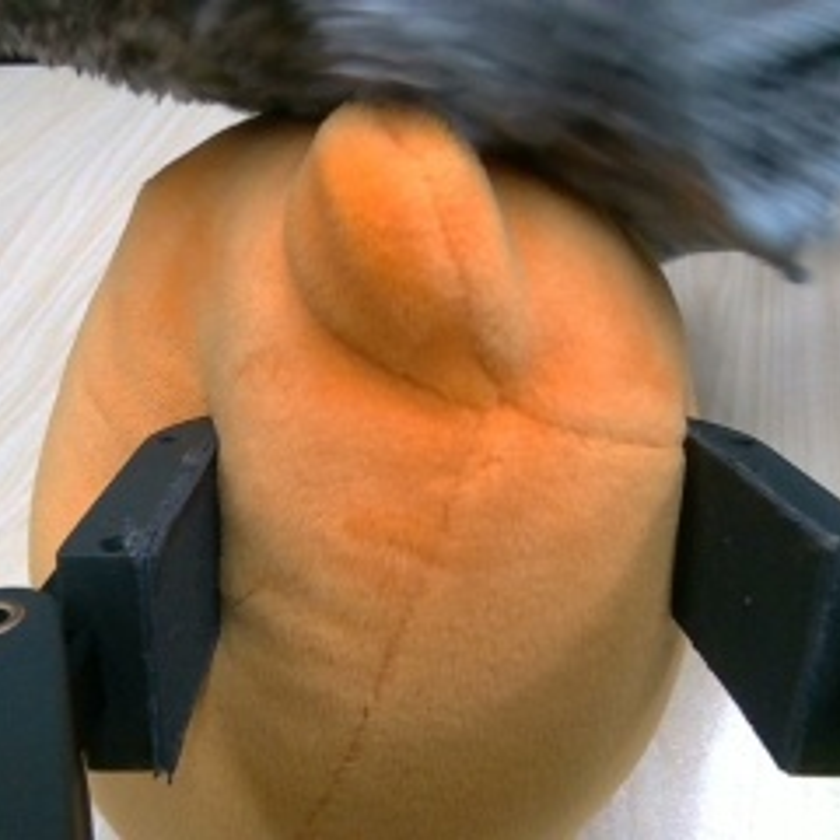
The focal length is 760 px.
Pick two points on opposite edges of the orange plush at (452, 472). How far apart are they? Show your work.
Physical size ~ 8.5 cm
Opposite edges: (40, 472), (680, 472)
Size in the image = 680 - 40 = 640 px
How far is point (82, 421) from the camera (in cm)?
10.3
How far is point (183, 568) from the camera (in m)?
0.074
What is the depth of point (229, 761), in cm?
8.4
